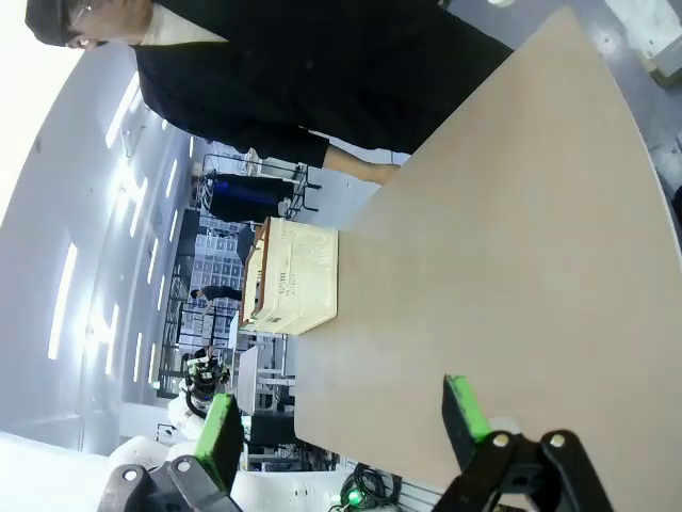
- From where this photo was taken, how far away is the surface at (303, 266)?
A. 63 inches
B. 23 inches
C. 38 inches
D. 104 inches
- C
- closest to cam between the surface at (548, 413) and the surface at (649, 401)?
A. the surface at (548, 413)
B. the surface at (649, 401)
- B
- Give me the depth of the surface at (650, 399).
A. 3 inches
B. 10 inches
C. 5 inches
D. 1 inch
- B
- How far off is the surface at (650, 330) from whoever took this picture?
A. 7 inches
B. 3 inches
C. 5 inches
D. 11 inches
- D
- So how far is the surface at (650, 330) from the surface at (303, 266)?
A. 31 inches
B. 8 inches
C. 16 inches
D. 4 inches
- A
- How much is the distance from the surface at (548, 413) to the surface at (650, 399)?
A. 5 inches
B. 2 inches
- A
